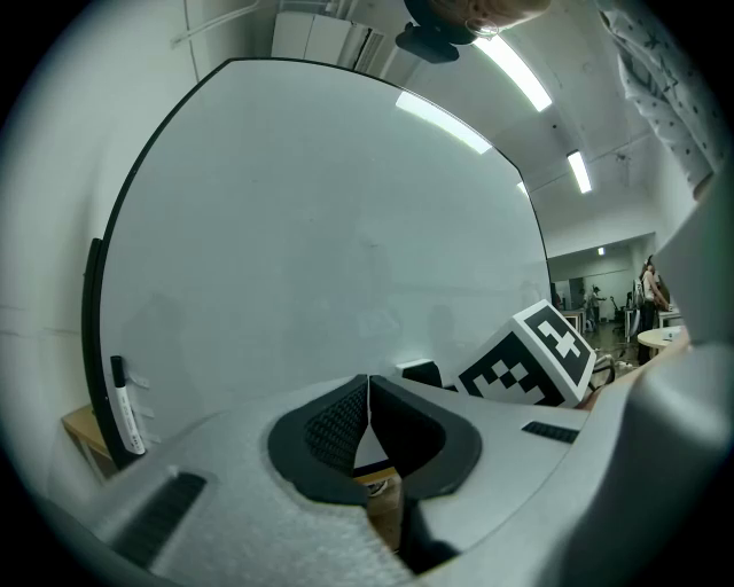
ok so point (517, 304) and point (358, 354), which one is further away from the camera in this shot
Tell me briefly.
Point (517, 304), it's more distant.
Which is the more faraway one, point (266, 292) or point (449, 273)? Tell me briefly.
Point (449, 273) is further away.
Work out whether point (236, 151) or point (470, 273) is the more distant one. Tell me briefly.
Point (470, 273) is the farther one.
I want to know how far point (398, 268) is from the camera. Answer in cm. Tell me briefly.
I'd say 24.4 centimetres.
